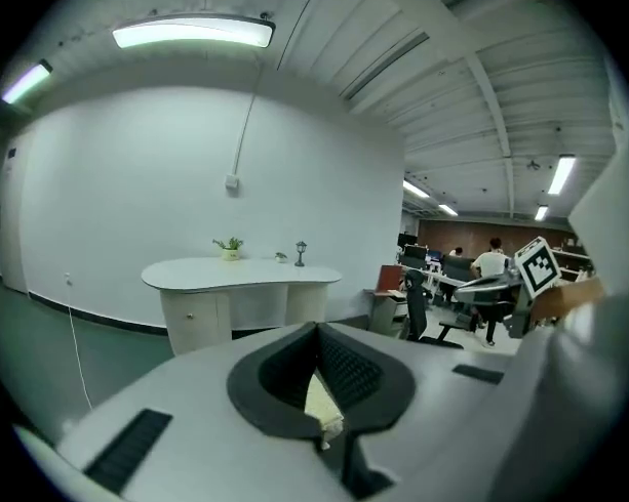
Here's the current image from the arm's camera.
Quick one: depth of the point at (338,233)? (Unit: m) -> 1.55 m
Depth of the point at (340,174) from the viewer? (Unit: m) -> 1.45 m
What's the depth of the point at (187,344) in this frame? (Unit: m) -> 0.62 m
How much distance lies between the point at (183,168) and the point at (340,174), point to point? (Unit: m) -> 1.39 m
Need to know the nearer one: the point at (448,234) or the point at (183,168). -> the point at (183,168)
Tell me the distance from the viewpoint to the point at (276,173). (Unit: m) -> 1.20 m
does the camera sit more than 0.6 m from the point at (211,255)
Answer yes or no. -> yes
